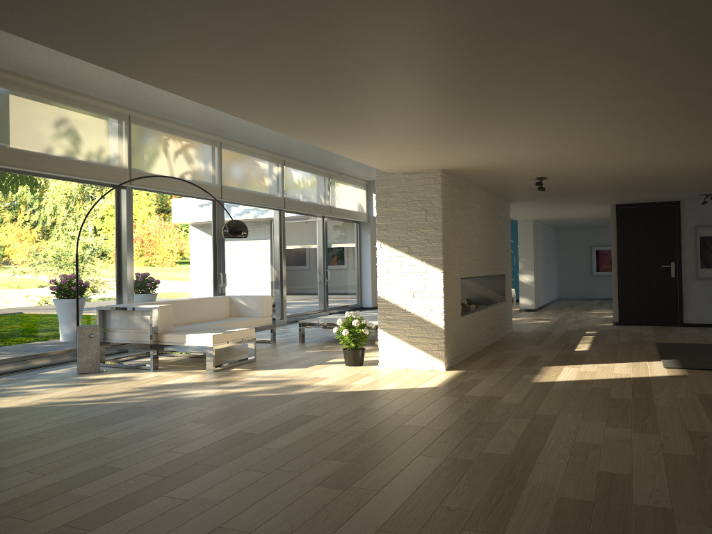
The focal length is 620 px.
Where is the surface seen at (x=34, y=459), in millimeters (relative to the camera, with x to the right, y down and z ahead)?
(-1761, 1096, 3377)

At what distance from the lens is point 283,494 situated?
2.79 meters

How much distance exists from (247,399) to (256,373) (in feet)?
4.00

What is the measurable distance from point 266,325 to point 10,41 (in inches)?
174

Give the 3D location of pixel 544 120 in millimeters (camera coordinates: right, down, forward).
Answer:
(1233, -904, 4028)

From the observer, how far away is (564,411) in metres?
4.22

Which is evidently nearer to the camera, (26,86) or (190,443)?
(190,443)

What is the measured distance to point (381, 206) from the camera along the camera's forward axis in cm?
621

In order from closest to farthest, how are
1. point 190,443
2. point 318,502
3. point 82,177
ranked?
point 318,502
point 190,443
point 82,177

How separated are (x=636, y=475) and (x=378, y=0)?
96.2 inches

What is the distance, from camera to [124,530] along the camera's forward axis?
2423 millimetres

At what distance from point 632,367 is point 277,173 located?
6.91m

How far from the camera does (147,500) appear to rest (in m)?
2.73

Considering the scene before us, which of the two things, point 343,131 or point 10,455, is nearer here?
point 10,455

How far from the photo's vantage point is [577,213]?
1171 centimetres

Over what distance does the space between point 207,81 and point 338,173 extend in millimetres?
10177

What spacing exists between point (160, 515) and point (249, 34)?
200cm

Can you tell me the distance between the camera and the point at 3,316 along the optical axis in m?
6.26

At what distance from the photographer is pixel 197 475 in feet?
10.0

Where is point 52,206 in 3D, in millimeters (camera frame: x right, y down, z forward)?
(-3359, -586, 6824)

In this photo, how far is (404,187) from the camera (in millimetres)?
6120

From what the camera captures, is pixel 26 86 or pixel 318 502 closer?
pixel 318 502

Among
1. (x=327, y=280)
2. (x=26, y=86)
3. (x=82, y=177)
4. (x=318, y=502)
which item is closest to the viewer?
(x=318, y=502)
